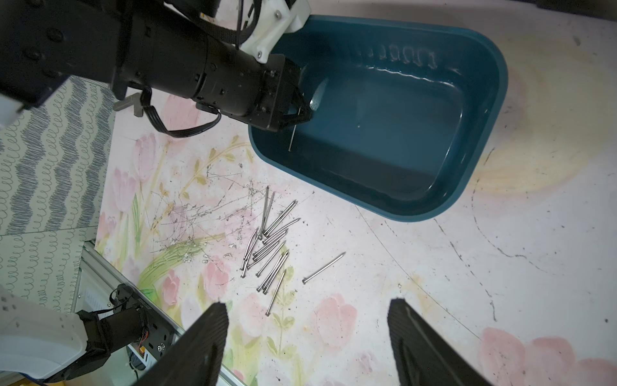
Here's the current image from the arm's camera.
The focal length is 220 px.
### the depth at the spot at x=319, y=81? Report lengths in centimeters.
around 30.4 cm

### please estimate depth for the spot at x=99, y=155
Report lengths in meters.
around 0.571 m

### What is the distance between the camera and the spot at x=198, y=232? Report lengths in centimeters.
around 40.8 cm

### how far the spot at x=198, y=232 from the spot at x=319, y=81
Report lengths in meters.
around 0.328 m

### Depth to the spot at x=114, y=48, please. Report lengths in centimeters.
around 12.4 cm

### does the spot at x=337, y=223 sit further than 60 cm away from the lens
no

